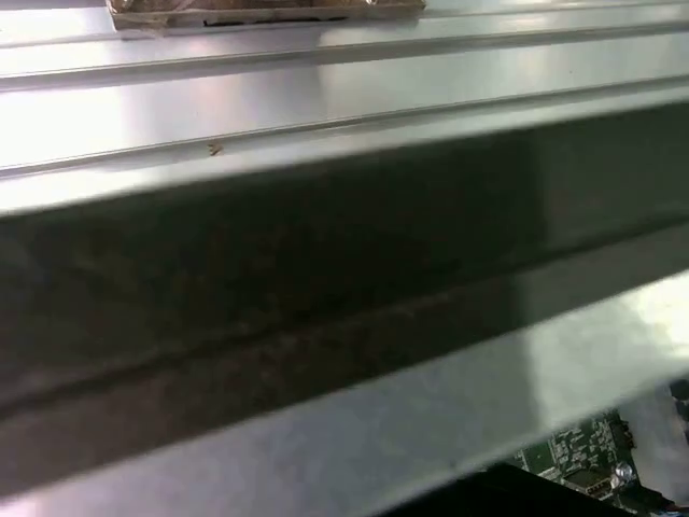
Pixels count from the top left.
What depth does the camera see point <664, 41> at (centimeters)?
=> About 28.5 centimeters.
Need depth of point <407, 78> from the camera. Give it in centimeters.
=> The camera is 23.0 centimeters from point <407, 78>.
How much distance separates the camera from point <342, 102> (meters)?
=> Somewhere near 0.219 meters.
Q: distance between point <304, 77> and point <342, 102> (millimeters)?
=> 23 millimeters
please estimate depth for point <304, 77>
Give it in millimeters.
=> Somewhere near 216 millimeters.
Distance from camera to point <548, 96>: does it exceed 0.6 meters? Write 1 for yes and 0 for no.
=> 0
